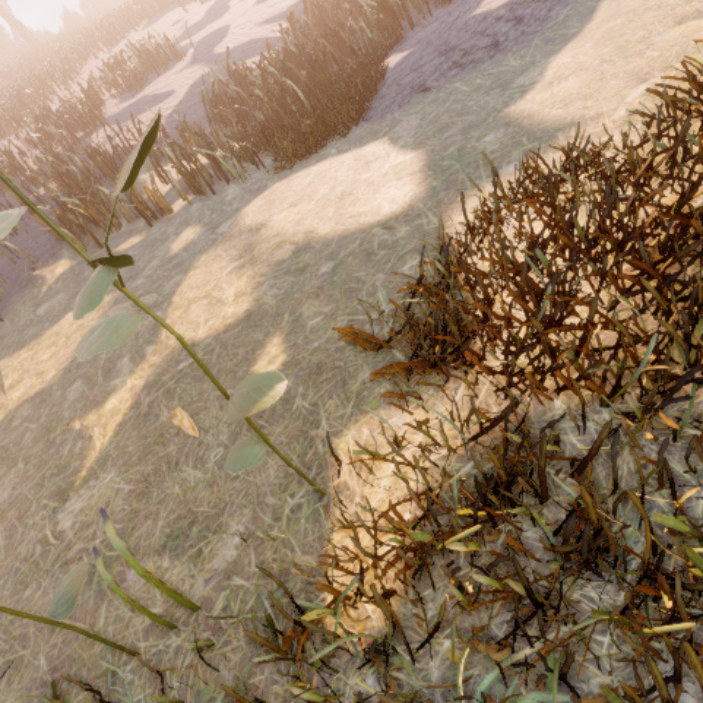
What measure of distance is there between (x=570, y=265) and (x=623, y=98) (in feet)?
8.30

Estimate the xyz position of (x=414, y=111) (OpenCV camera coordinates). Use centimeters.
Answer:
(95, -370, 699)

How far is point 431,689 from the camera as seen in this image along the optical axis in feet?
7.22

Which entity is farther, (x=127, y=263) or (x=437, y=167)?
(x=437, y=167)

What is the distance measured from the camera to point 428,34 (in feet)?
31.9

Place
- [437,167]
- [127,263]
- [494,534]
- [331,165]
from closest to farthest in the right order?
1. [127,263]
2. [494,534]
3. [437,167]
4. [331,165]

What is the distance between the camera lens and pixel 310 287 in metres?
4.97

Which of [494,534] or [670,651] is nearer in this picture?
[670,651]

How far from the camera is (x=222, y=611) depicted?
2.92 m

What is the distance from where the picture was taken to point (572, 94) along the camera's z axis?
5014 mm

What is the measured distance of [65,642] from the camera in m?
3.35

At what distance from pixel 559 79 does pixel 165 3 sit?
34.2 metres

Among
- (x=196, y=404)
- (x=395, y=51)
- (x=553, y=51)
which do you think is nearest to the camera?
(x=196, y=404)

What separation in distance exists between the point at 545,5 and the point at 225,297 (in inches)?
274

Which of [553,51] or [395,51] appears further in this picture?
[395,51]

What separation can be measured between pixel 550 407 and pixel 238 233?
5.74 meters

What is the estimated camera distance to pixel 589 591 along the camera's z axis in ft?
7.10

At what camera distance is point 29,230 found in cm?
1224

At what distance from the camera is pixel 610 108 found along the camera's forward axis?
4484 mm

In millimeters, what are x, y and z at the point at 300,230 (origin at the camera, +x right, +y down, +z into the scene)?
(-698, -1639, 6110)

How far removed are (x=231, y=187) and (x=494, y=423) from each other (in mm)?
8284

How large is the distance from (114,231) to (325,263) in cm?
816

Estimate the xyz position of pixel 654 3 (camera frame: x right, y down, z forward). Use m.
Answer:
(3.62, -4.19, 5.54)
